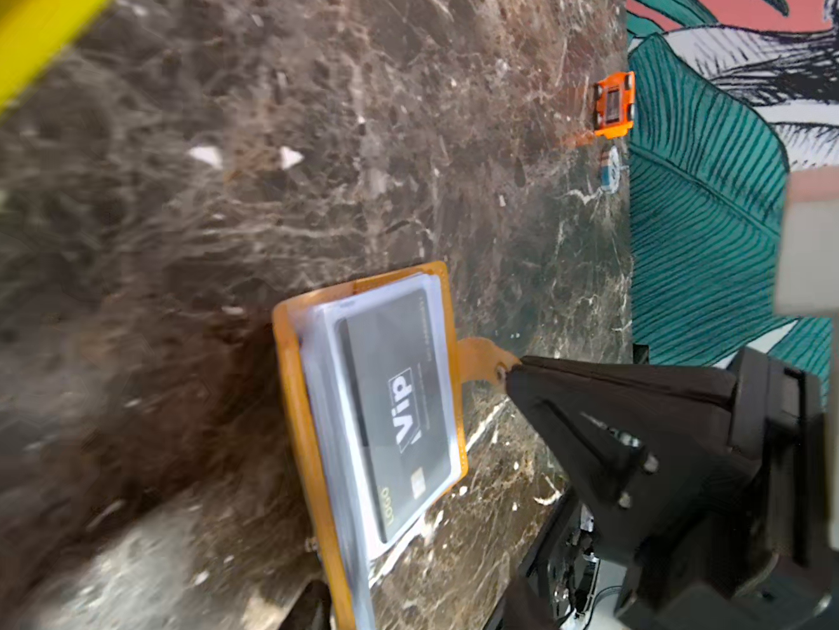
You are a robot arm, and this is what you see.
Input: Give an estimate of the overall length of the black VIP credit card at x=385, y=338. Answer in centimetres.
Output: Somewhere around 8.5 centimetres.
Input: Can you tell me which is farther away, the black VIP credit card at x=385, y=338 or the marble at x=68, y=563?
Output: The black VIP credit card.
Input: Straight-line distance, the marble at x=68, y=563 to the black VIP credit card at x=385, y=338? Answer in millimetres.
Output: Approximately 110 millimetres.
